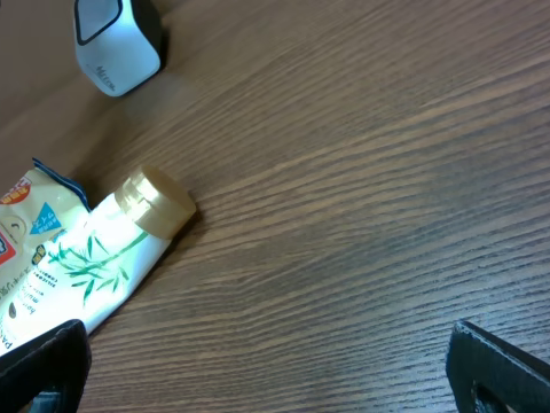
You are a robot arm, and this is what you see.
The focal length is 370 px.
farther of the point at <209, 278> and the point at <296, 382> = point at <209, 278>
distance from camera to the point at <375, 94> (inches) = 9.2
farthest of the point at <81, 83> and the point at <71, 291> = point at <81, 83>
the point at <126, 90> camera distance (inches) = 17.3
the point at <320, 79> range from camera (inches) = 10.6
